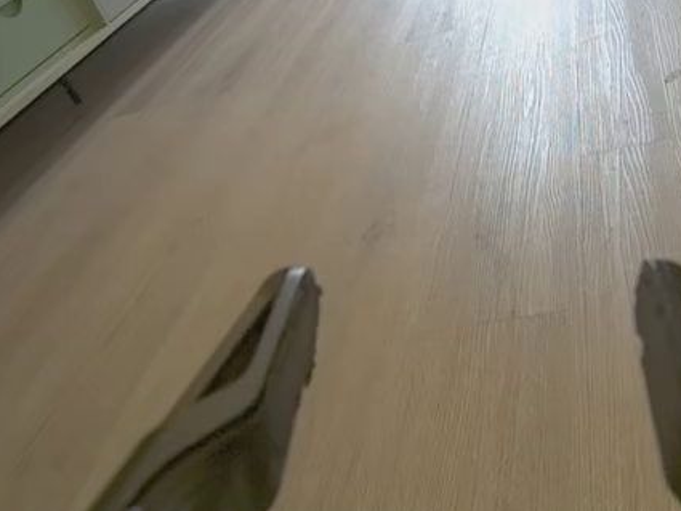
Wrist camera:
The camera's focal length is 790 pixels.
Relative to the camera, the point at [132, 90] sits at a depth of 1.98 meters.
Measured from the camera, the point at [164, 52] is 2.14 meters away.
Looking through the camera, the point at [183, 178] is about 1.44 meters away.
The point at [132, 90] lies at a distance from the point at [164, 52] of about 0.22 meters.
